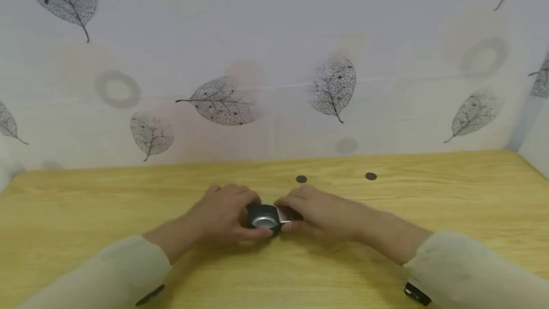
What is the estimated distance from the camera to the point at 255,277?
0.43 m

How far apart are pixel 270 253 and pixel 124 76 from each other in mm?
381

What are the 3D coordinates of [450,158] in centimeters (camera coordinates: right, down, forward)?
(33.0, 0.9, 64.7)

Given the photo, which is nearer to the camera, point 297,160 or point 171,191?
point 171,191

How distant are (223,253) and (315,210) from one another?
0.507 feet

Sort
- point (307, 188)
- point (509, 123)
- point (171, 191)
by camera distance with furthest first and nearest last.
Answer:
point (509, 123), point (171, 191), point (307, 188)

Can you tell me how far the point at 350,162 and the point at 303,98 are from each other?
0.581 feet

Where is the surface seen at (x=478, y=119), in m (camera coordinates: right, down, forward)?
(0.364, -0.068, 0.627)

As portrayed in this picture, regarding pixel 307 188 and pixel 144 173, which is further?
pixel 144 173

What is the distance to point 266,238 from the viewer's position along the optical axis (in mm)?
465

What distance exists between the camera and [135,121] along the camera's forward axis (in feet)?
1.83

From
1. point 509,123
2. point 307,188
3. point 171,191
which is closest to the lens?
point 307,188

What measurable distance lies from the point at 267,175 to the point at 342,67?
24.0 cm

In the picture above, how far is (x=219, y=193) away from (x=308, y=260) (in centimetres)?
16.7

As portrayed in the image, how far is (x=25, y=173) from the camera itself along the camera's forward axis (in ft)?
1.95

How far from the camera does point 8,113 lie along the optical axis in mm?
512

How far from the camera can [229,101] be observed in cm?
55.4

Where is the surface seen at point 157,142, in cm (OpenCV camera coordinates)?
(-21.8, -2.5, 58.7)

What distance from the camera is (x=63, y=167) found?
59.7 centimetres

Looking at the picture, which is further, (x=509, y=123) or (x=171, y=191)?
(x=509, y=123)

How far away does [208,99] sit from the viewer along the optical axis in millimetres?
544

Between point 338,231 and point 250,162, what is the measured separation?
27.3 cm

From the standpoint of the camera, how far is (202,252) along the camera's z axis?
46.3 centimetres
